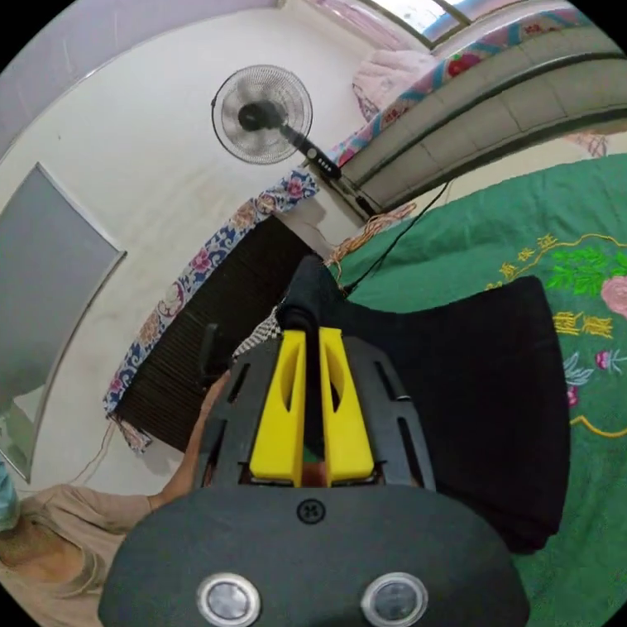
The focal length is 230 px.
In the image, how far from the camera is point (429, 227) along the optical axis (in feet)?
1.669

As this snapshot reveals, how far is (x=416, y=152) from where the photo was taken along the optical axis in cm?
95.7

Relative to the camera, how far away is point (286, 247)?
1250 mm

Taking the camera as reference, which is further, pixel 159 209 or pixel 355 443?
pixel 159 209

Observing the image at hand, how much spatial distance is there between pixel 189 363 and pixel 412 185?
152.5 cm

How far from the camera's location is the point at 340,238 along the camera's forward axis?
1.484 metres

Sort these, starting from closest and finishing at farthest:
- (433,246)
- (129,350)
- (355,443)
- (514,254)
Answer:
(355,443), (514,254), (433,246), (129,350)

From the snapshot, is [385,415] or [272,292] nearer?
[385,415]

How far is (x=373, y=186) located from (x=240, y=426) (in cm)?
153.4

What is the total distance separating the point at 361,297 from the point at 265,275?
28.59 inches

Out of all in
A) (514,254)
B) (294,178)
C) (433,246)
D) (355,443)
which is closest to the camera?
(355,443)

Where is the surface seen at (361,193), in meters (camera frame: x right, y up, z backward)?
(0.255, 0.650, -1.159)

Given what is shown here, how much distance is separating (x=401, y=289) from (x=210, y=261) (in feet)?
3.200

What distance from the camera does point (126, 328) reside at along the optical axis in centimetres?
104.7

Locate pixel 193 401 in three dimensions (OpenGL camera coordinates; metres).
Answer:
(-0.629, -0.444, -1.066)

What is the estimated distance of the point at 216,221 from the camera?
1.233 m

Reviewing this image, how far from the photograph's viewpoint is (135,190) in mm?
1069

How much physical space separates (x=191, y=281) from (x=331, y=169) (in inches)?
35.00

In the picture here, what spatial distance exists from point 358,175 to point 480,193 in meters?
1.053

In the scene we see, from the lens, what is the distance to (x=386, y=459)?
2.23 inches

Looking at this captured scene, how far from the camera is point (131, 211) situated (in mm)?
1067

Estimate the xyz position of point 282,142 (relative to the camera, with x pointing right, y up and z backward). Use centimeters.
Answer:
(-15.2, 82.9, -96.8)

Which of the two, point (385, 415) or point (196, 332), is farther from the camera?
point (196, 332)
